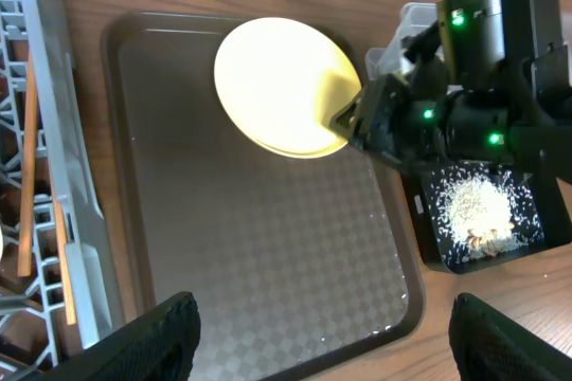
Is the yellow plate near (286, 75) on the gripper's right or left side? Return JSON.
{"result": "left"}
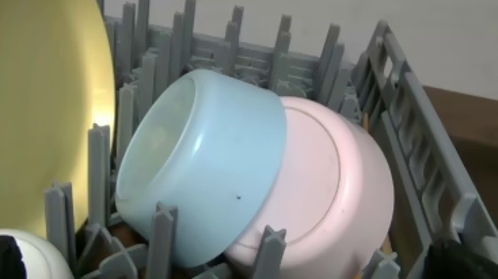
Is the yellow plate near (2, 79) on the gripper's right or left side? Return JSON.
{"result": "left"}
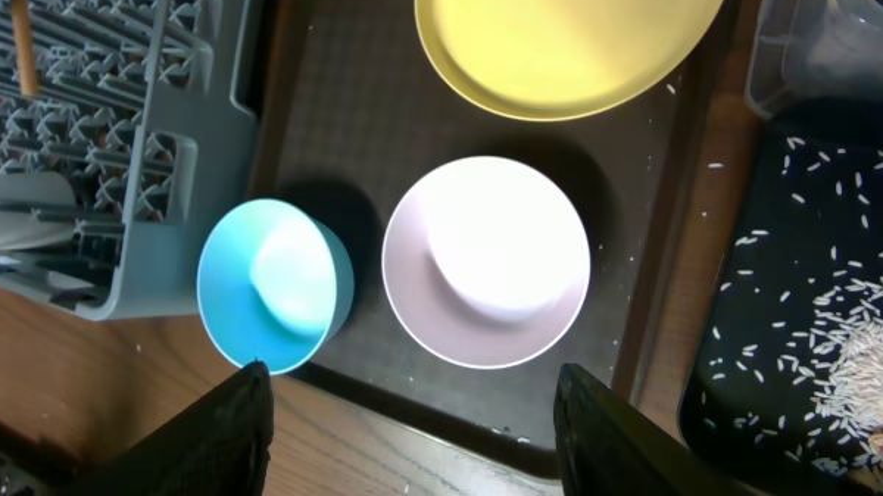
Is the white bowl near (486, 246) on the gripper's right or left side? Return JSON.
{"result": "right"}
